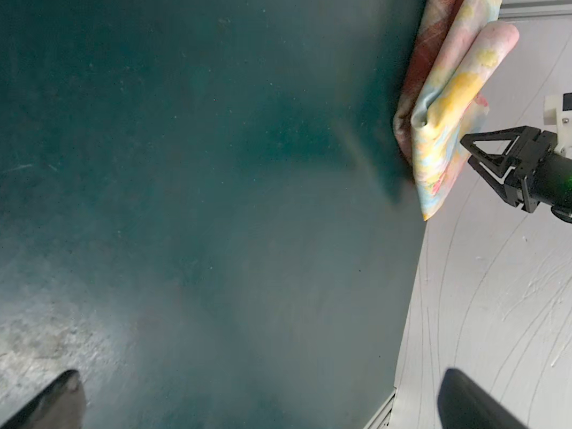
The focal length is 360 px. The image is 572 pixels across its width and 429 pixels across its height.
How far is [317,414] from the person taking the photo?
0.418 metres

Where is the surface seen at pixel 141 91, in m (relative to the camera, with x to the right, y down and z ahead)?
(-0.062, -0.050, 0.147)

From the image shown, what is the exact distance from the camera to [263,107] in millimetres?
217

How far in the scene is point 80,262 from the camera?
14.3 centimetres

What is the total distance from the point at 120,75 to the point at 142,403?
156 mm

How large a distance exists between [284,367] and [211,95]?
235 mm

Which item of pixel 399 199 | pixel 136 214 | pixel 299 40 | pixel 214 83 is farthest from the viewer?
pixel 399 199

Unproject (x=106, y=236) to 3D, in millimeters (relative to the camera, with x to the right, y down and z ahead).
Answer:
(-77, 9, 150)

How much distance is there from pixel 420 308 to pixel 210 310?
0.602m

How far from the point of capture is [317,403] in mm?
411

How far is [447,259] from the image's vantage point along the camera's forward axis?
710 millimetres

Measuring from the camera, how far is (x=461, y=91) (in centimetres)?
38.1

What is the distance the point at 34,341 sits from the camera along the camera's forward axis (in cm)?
13.6

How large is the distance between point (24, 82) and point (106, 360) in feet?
0.385

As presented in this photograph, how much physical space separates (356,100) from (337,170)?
0.203ft

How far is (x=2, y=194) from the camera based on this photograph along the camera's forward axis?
0.114 m

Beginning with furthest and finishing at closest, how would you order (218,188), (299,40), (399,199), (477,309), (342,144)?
(477,309), (399,199), (342,144), (299,40), (218,188)

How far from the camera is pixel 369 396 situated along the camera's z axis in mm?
596

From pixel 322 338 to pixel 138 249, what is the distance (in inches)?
10.36

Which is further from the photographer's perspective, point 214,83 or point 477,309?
point 477,309

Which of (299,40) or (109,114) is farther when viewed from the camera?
(299,40)

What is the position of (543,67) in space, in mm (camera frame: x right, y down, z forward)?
(446, -242, 642)
